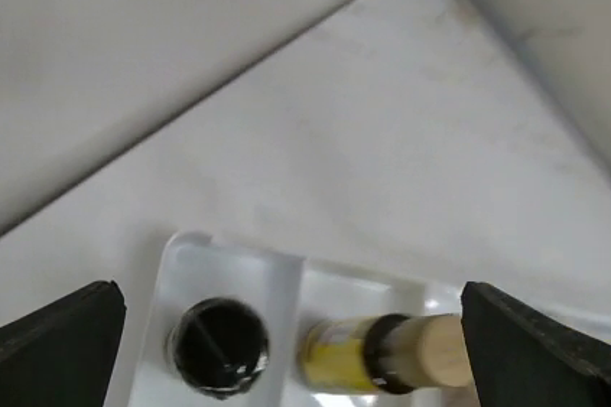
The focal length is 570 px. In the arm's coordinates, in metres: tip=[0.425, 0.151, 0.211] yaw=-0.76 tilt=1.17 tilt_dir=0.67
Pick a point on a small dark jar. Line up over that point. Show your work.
Small dark jar: pixel (218, 344)
Where the gripper would land: (224, 330)
Error right in the picture ~ -0.003 m
Error up in the picture ~ -0.006 m
Picture right, in the arm's axes = (cos(yaw), sin(yaw)) = (cos(-0.76), sin(-0.76)) = (0.725, -0.689)
Picture up, in the arm's axes = (-sin(yaw), cos(yaw)) = (0.689, 0.725)
Move = error right * picture right + error up * picture up = -0.003 * (0.725, -0.689) + (-0.006) * (0.689, 0.725) = (-0.006, -0.002) m
Target = tip + move = (0.425, 0.151) + (-0.006, -0.002) = (0.419, 0.149) m
Distance to move = sqrt((-0.006)**2 + (-0.002)**2) = 0.006 m
Already lined up (within 0.02 m)? 0.006 < 0.02, so yes
